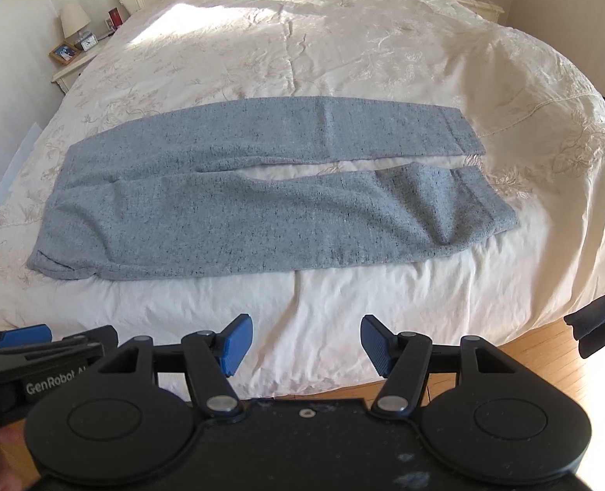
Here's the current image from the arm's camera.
Q: point (353,324) further from lens than the embroidered cream bedspread @ (379,53)
A: no
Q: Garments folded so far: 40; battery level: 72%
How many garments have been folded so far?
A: So far, 40 garments have been folded.
Q: Check if point (375,85) is closer to camera than point (244,280).
A: no
Q: For the log: distance between point (375,85) and point (540,269)? Report lengths in millimeters.
A: about 476mm
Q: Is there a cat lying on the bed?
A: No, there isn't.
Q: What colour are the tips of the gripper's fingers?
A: The tips of the gripper's fingers are blue.
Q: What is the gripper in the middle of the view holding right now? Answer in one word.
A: Nothing
